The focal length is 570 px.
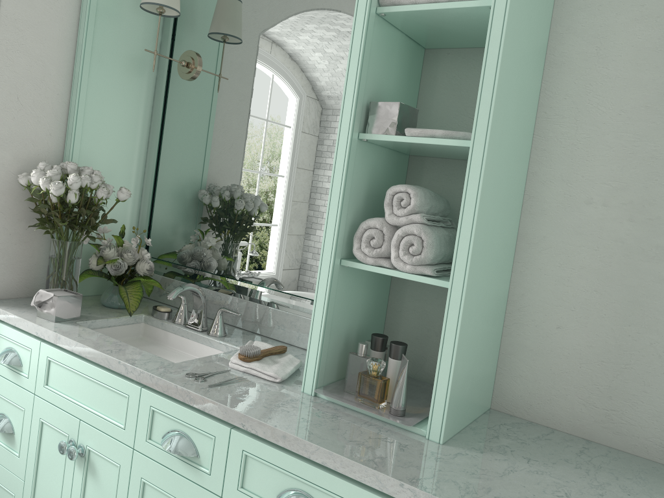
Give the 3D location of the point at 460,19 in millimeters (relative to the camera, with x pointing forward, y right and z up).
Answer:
(1793, 402, 640)

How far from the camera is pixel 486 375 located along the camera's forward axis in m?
1.89

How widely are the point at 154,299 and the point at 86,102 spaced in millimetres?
1013

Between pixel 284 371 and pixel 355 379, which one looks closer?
pixel 284 371

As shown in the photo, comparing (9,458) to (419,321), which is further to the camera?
(9,458)

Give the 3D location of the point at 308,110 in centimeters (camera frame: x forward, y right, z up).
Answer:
(246, -10, 49)

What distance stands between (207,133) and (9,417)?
58.3 inches

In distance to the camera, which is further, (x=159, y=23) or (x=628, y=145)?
(x=159, y=23)

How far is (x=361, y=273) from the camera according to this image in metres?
2.02

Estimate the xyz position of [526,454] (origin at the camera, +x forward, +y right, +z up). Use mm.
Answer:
(1645, 558, -657)

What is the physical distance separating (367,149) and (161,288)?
4.91 feet

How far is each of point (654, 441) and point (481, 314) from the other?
0.64 metres

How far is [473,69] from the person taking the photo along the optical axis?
2.07 m

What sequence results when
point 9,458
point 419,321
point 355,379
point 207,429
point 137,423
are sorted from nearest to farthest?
point 207,429 < point 137,423 < point 419,321 < point 9,458 < point 355,379

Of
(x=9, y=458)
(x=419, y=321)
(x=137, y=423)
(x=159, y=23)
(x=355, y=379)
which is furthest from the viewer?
(x=355, y=379)

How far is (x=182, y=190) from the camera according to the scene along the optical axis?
2.86m

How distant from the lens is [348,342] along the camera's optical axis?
79.2 inches

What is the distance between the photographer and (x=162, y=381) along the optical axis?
1837mm

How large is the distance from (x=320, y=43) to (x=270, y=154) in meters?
0.52

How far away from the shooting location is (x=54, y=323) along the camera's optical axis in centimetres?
228

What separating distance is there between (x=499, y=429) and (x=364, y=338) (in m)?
0.55

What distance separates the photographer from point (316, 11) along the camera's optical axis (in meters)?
2.45

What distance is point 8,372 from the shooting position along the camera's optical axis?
2340 millimetres
